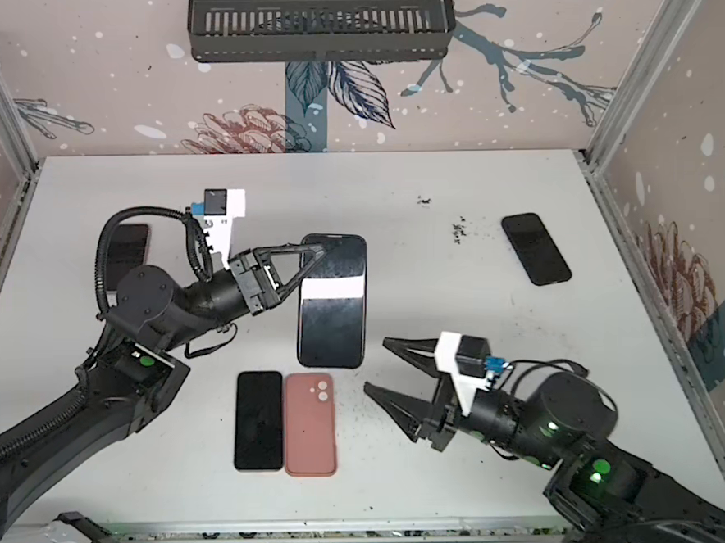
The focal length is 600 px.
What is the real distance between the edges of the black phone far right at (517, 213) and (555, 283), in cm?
15.1
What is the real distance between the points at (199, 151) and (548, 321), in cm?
75.8
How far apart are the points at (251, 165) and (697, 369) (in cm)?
89.0
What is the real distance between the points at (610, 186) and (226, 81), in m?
0.84
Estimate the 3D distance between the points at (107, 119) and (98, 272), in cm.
72.4
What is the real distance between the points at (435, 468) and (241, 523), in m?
0.28
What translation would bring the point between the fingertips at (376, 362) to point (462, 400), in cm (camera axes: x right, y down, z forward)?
7.6, 2.1, -7.2
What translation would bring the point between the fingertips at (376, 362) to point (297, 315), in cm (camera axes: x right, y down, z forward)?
-9.1, -5.7, -1.8
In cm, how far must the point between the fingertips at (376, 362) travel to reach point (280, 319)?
12.3
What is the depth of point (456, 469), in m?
0.85
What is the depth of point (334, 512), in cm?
80.9
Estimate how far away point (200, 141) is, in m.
1.27
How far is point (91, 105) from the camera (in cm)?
119.8
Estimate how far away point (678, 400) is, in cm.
91.5
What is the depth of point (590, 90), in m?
1.18
